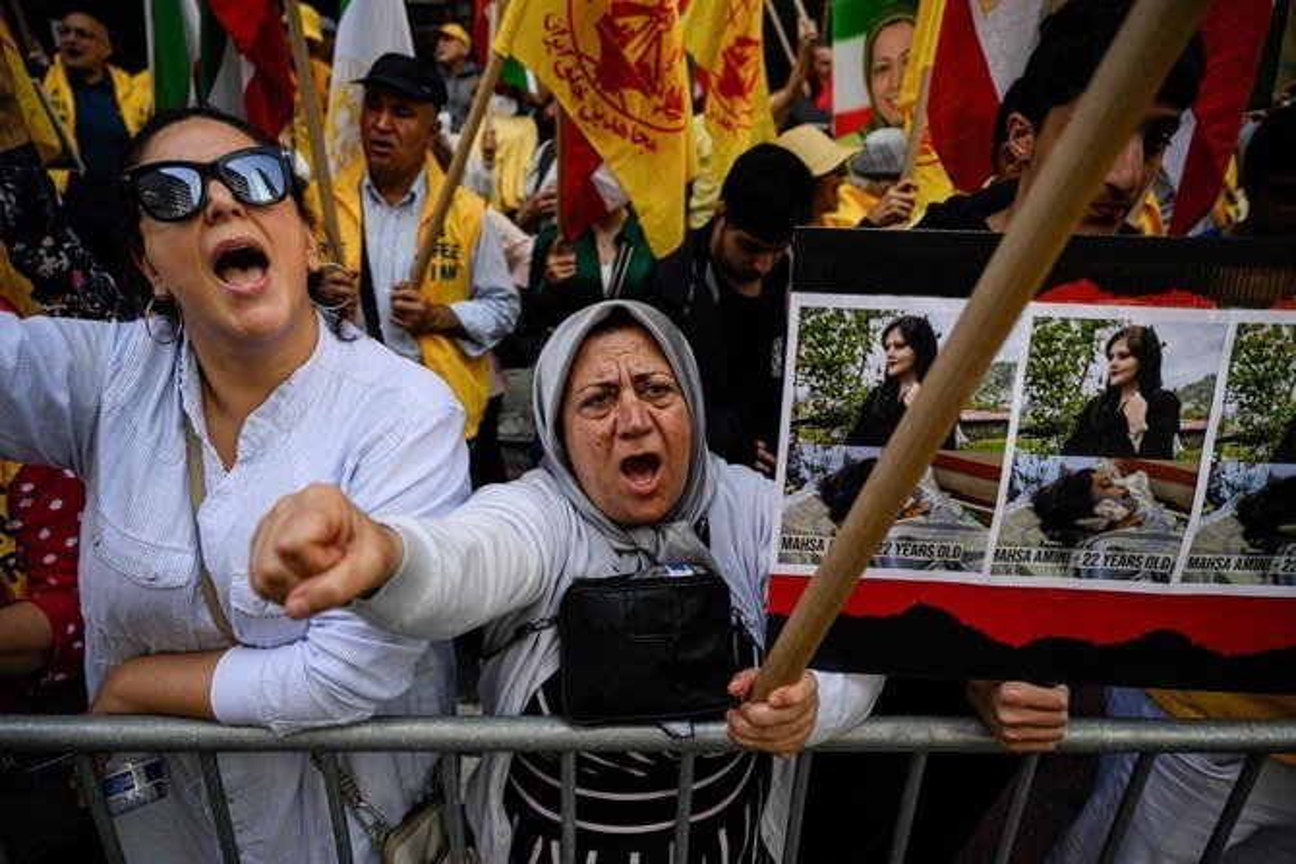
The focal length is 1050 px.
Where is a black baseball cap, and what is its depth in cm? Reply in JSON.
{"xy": [407, 78], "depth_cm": 216.7}
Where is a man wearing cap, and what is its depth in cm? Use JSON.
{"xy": [399, 232], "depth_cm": 221.1}
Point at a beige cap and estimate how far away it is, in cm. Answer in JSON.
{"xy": [815, 149], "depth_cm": 262.1}
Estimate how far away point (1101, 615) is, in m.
1.031
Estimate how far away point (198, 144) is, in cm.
115.8
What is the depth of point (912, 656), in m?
1.050
